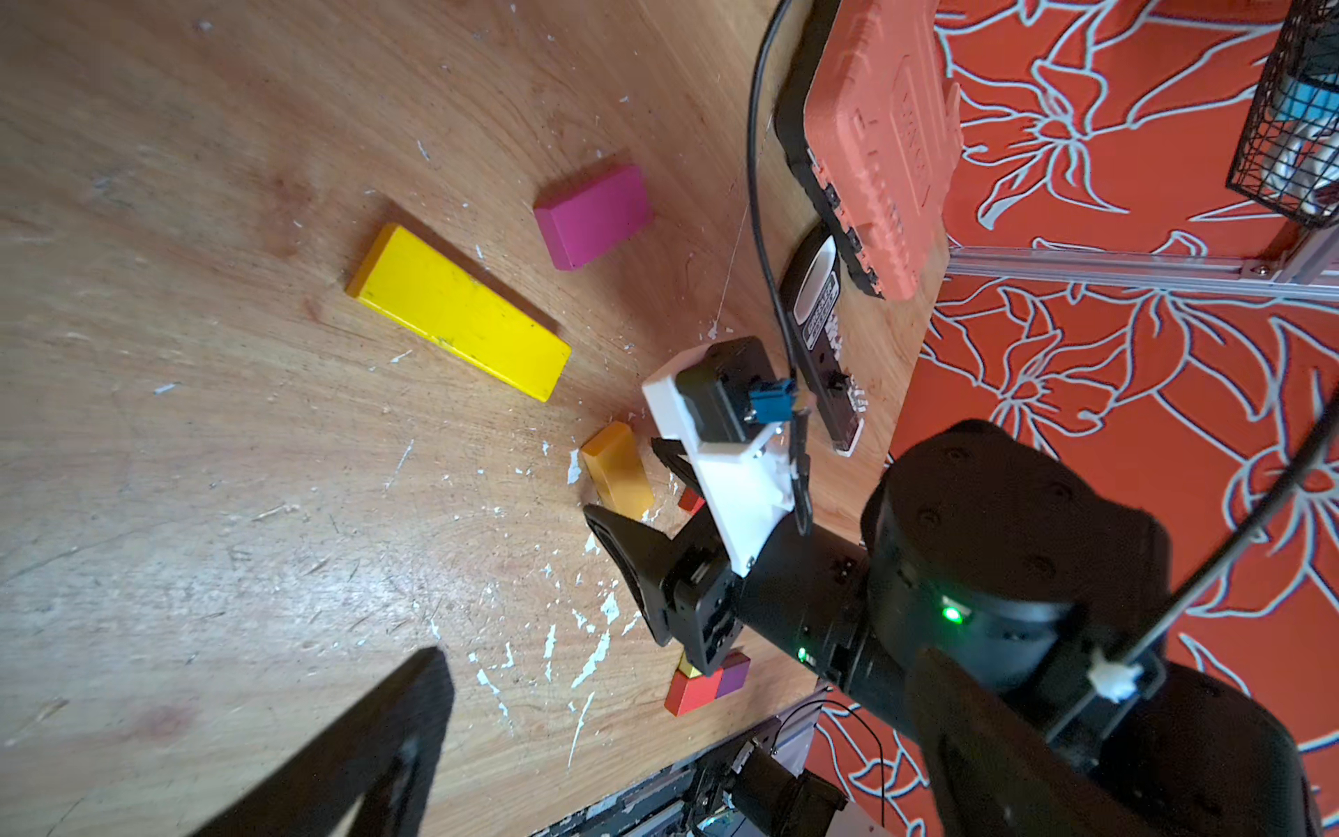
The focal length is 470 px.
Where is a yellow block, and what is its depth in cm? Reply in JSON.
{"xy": [411, 283], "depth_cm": 17.6}
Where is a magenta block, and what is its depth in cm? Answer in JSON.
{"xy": [593, 219], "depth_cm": 22.9}
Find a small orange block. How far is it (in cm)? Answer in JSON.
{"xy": [690, 690], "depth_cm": 40.5}
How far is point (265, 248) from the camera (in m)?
0.15
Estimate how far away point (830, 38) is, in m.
0.32
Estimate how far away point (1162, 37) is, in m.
0.43
